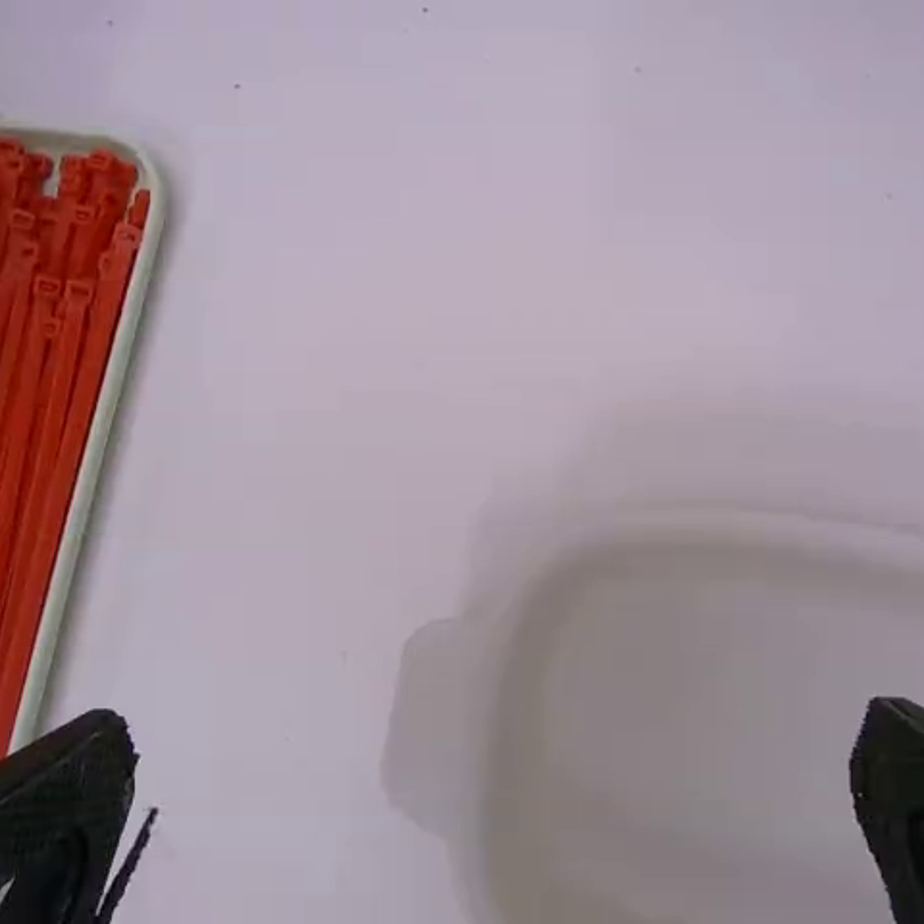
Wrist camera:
- Along the line the hand is pointing, how far ahead of the fingertips does the white tub at 778,580 lie in cm?
- 14cm
- Left or right of the gripper: the white tub at 778,580?
- Right
